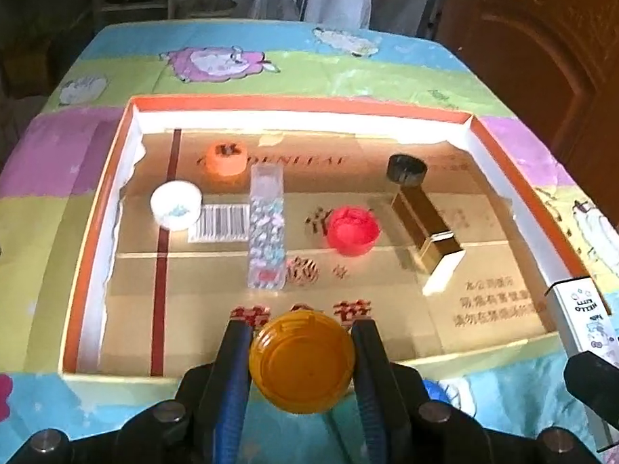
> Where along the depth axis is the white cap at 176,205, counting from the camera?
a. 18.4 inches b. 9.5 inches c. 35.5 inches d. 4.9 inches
b
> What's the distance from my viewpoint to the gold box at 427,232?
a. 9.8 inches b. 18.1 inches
a
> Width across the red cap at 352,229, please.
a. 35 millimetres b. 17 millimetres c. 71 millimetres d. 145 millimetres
a
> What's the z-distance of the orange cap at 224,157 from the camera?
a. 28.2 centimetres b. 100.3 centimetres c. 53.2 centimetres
a
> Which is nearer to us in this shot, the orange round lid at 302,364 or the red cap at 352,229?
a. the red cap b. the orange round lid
b
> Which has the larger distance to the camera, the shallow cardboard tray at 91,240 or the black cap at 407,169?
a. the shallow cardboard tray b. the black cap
b
